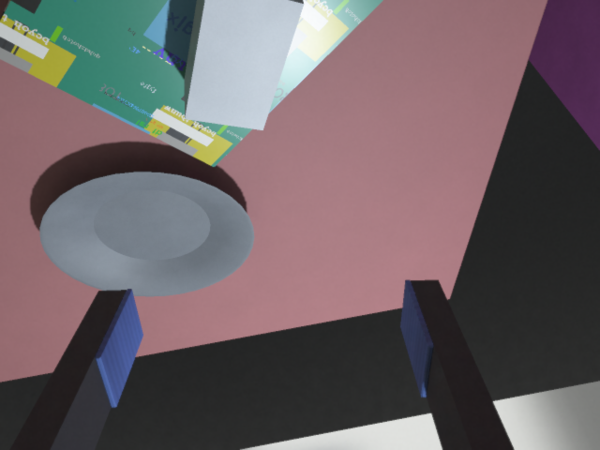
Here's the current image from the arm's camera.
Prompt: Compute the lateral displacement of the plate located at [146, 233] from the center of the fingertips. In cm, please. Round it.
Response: Left by 12 centimetres

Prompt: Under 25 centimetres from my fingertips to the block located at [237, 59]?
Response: Yes

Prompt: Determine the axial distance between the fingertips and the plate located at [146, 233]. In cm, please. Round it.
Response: 23 centimetres

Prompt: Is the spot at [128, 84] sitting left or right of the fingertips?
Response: Left

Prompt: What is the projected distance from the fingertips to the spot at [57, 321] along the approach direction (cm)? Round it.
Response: 27 centimetres

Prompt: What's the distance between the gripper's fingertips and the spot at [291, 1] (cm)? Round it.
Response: 14 centimetres

